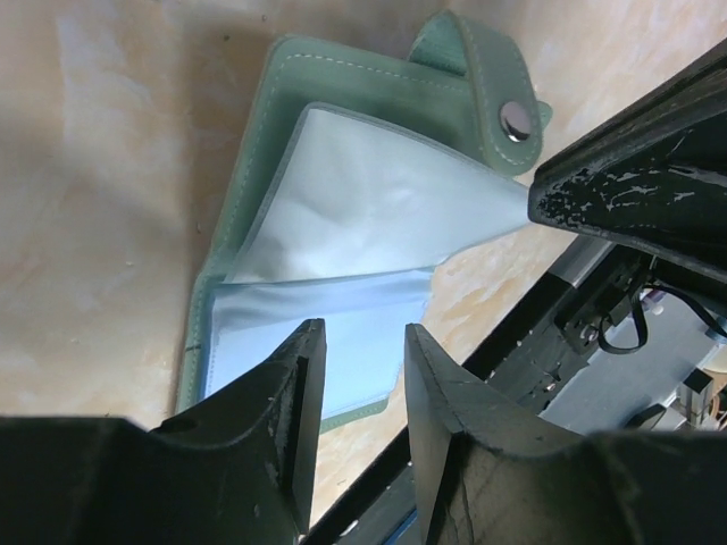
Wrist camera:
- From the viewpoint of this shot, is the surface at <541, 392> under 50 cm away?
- yes
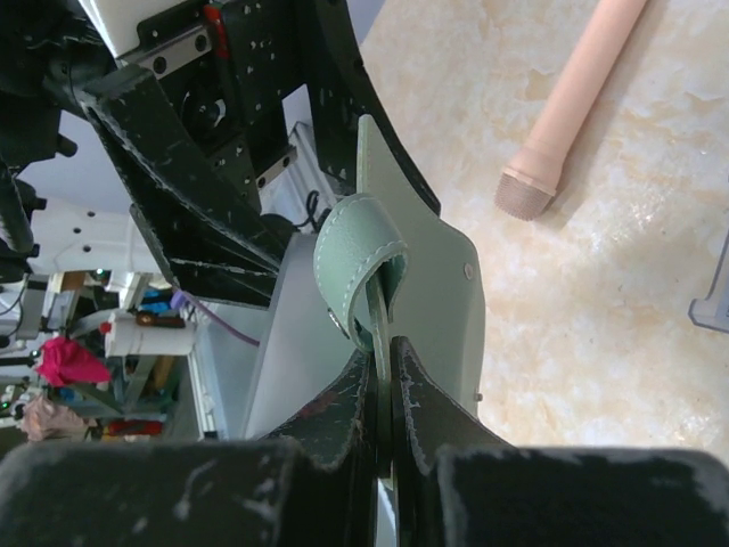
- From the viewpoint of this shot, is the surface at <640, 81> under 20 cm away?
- no
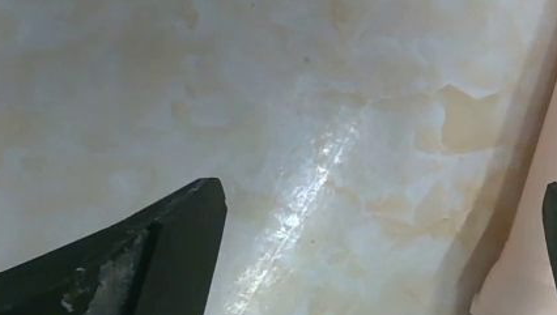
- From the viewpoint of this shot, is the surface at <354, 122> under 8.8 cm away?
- no
